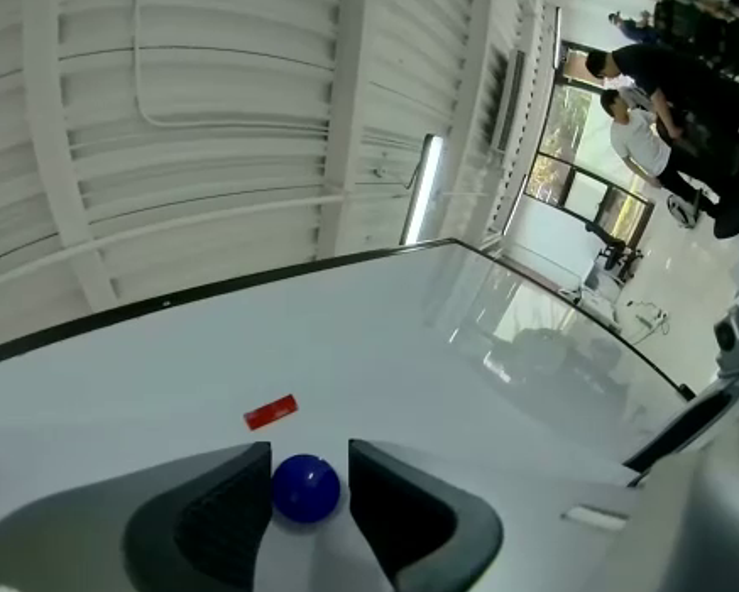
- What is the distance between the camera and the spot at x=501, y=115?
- Looks like 2.8 meters.
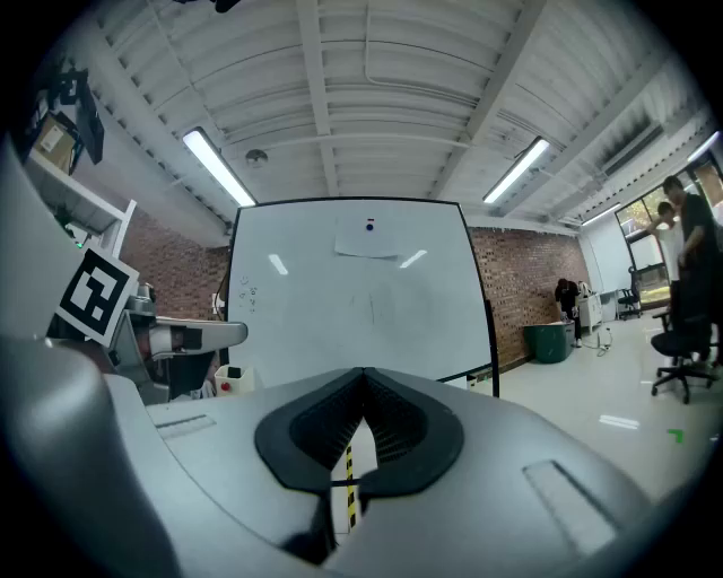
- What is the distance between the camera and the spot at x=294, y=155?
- Looks like 1.5 meters.
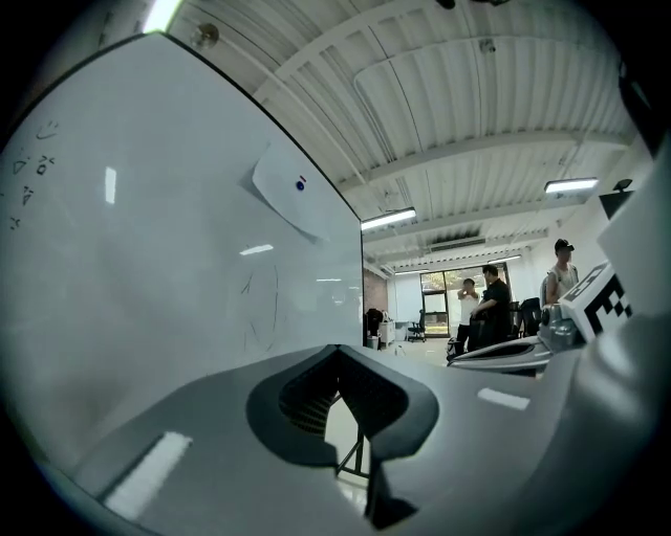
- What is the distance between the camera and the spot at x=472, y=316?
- Looks like 1.9 meters.
